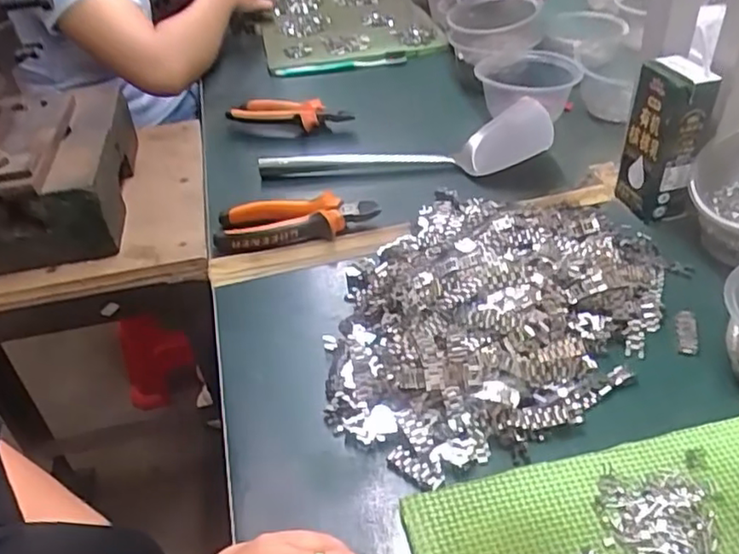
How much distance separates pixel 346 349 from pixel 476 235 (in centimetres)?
15.4

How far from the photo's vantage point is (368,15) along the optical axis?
1.195 metres

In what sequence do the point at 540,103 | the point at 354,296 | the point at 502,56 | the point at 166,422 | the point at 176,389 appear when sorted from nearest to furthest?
the point at 354,296
the point at 540,103
the point at 502,56
the point at 166,422
the point at 176,389

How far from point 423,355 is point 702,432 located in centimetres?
18.5

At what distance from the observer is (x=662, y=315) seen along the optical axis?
1.620 ft

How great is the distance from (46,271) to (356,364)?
350mm

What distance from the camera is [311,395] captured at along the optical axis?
45.5 centimetres

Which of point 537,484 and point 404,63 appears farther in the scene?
point 404,63

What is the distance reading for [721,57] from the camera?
1.694ft

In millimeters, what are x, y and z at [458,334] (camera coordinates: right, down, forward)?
(61, 40, 436)

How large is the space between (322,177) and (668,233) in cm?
35.7

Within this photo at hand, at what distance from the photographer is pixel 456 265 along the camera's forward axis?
494mm

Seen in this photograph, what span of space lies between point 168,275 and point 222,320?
122 millimetres

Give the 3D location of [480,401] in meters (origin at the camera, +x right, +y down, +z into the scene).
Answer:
(0.072, 0.081, 0.410)

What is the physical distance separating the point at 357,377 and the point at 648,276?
0.845ft

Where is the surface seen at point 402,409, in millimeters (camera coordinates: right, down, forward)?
(22, 88, 419)

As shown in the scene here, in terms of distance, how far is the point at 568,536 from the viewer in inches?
13.95

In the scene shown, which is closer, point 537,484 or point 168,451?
point 537,484

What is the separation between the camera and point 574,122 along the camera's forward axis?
2.539 ft

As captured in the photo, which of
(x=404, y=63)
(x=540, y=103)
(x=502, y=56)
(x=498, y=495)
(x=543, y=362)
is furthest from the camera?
(x=404, y=63)

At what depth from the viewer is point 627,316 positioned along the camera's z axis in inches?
18.92

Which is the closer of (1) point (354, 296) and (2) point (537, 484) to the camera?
(2) point (537, 484)

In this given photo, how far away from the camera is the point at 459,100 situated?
35.92 inches
